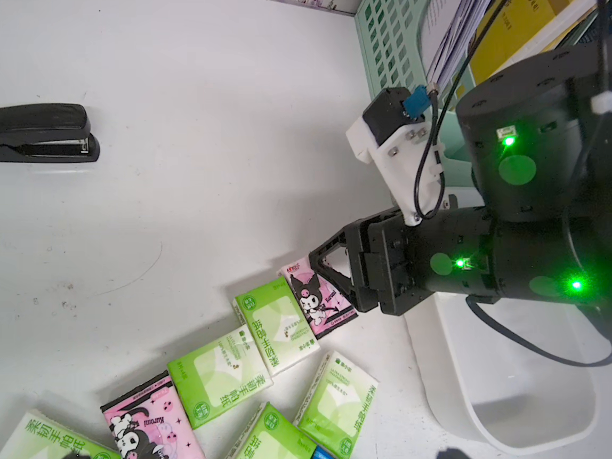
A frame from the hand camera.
1. Someone directly in front of the camera, looking back at it, wants to face the black stapler. Should they turn left or right?
Right.
2. Would the black stapler be on the left or right hand side of a person looking over the camera's shoulder?
Left.
